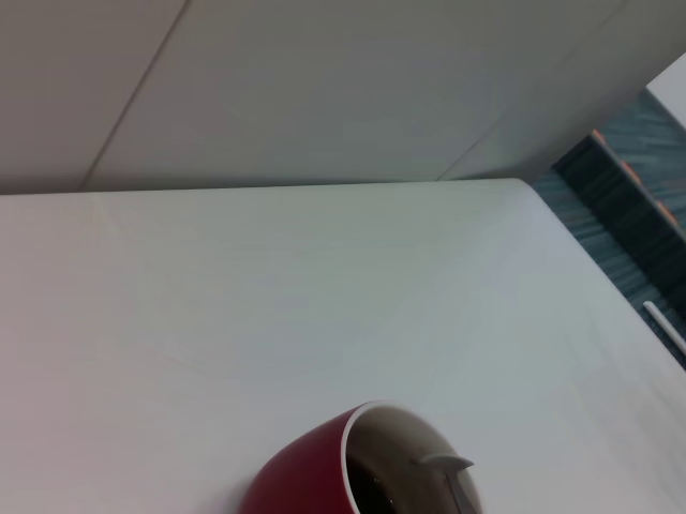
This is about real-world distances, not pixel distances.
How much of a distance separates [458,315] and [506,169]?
0.33m

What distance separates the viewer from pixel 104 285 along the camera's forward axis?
35.3 cm

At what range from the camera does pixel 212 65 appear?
36.4 centimetres

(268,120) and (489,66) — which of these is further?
(489,66)

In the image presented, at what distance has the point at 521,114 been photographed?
2.266ft

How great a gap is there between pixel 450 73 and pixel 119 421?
0.37 m

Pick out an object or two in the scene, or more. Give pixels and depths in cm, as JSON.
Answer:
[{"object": "cup", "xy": [312, 471], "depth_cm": 26.8}]

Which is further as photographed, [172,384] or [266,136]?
[266,136]

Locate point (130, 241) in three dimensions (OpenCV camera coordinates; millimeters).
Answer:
(-120, -11, 384)

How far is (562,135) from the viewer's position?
0.83 metres

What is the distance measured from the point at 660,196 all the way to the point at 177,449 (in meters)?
3.66

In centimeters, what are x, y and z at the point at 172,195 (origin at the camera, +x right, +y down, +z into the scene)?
(-10.8, -4.3, 43.1)

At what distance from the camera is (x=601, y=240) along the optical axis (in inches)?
128.83

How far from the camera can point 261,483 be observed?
0.30 metres

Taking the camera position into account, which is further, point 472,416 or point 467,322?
point 467,322

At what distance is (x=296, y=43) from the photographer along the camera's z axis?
386 mm

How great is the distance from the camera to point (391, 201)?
616mm

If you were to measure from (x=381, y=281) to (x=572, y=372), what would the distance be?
0.23m
